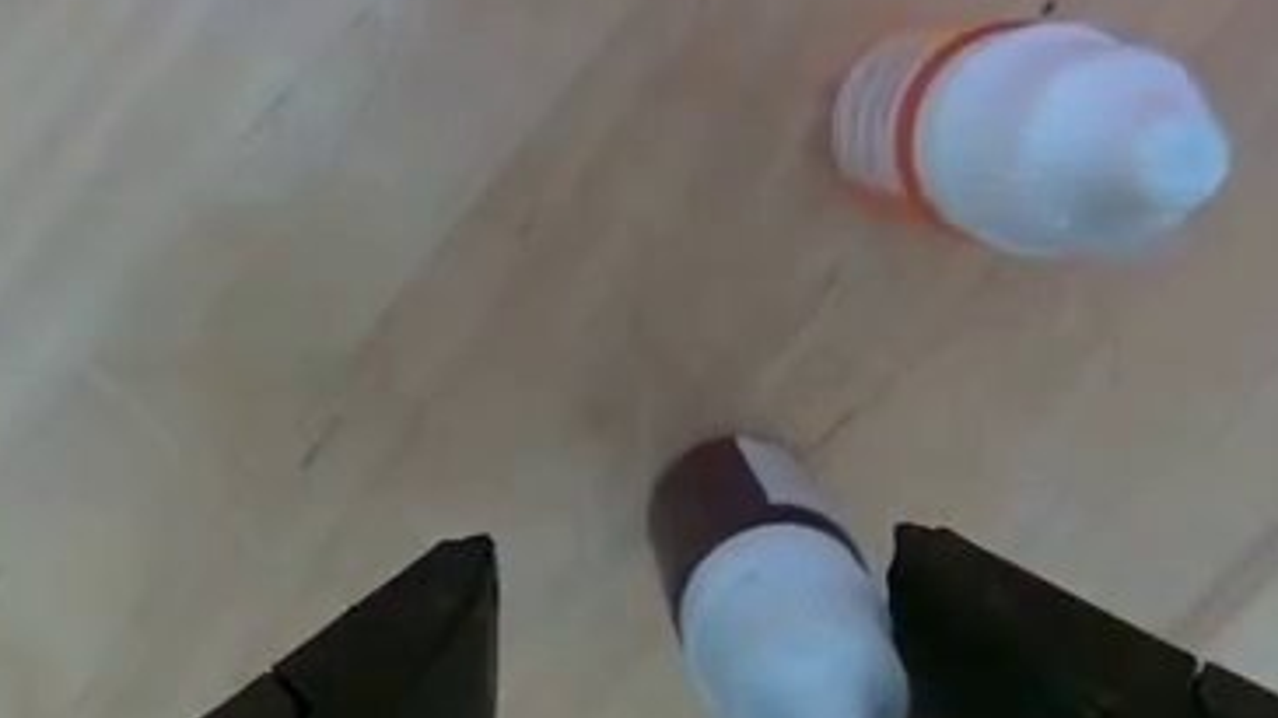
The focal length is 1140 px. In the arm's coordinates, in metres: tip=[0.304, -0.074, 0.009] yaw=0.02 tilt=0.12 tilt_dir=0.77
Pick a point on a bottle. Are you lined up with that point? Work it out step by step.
Bottle: at (768, 583)
Where the gripper would land: (684, 558)
Gap right in the image: about 0.004 m
Gap up in the image: about 0.005 m (as if seen from straight overhead; perspective puts the point's pixel below the landing spot)
Image right, in the arm's axes = (cos(yaw), sin(yaw)) = (cos(0.02), sin(0.02)) = (1.000, 0.020)
Image up, in the arm's axes = (-sin(yaw), cos(yaw)) = (-0.020, 1.000)
Move = gap right * image right + gap up * image up = 0.004 * (1.000, 0.020) + 0.005 * (-0.020, 1.000) = (0.004, 0.005) m
Target = tip + move = (0.304, -0.074) + (0.004, 0.005) = (0.308, -0.069) m
Length of the move = sqrt(0.004^2 + 0.005^2) = 0.006 m
Lined up (within 0.02 m)? 0.006 < 0.02, so yes
